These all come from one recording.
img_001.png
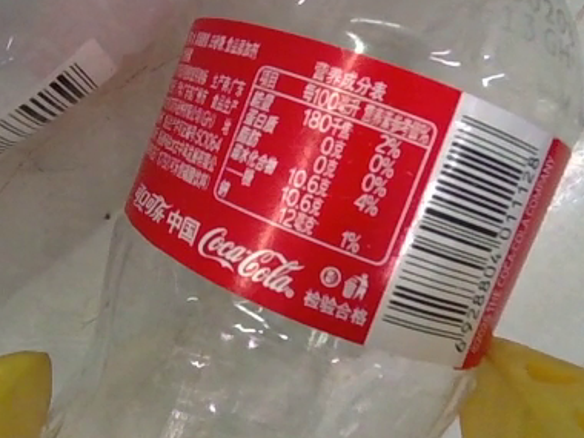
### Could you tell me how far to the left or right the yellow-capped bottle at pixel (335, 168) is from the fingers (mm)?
Right 9 millimeters.

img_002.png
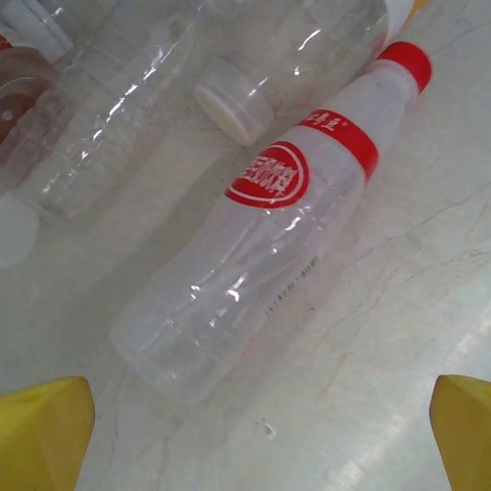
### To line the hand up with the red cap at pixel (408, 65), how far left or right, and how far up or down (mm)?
Right 74 millimeters and up 66 millimeters.

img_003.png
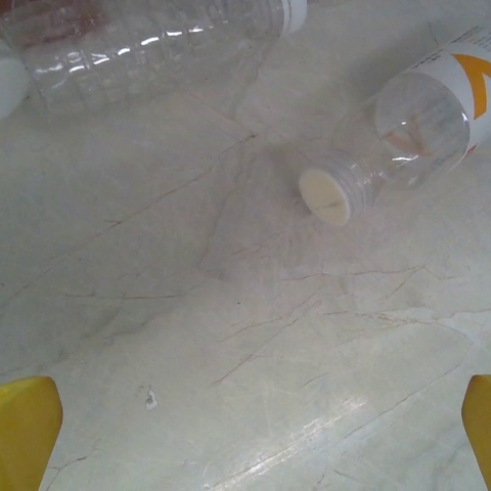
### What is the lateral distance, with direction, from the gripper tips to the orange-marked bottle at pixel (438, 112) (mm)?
Right 102 millimeters.

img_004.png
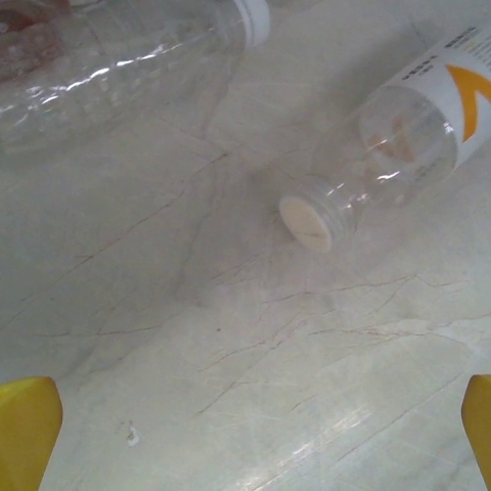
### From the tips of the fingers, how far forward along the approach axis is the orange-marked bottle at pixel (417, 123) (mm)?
152 millimeters.

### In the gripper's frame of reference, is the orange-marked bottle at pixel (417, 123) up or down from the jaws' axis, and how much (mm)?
Up 38 millimeters.

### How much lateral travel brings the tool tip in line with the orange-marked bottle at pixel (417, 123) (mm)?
Right 85 millimeters.

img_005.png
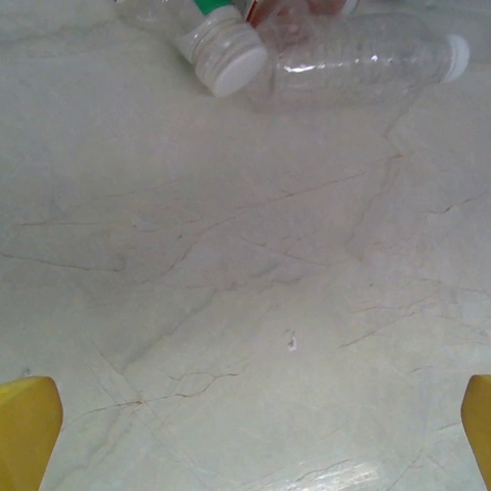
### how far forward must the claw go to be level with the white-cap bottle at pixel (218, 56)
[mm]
171 millimeters.

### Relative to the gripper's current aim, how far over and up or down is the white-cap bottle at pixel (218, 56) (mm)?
Left 22 millimeters and up 70 millimeters.

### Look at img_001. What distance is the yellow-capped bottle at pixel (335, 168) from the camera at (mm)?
70 millimeters.

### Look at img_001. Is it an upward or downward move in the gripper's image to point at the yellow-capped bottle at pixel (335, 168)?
Up.

